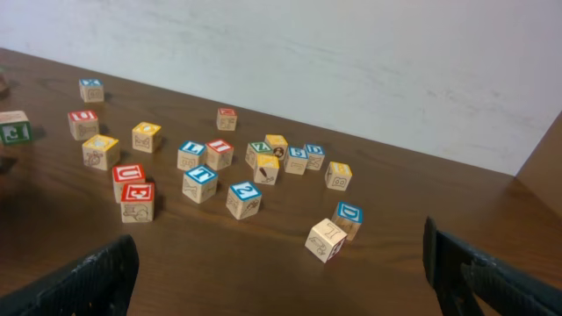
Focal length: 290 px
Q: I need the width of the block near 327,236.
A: 1.5 inches
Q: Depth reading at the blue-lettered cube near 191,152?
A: 15.0 inches
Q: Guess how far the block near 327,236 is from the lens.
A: 12.1 inches
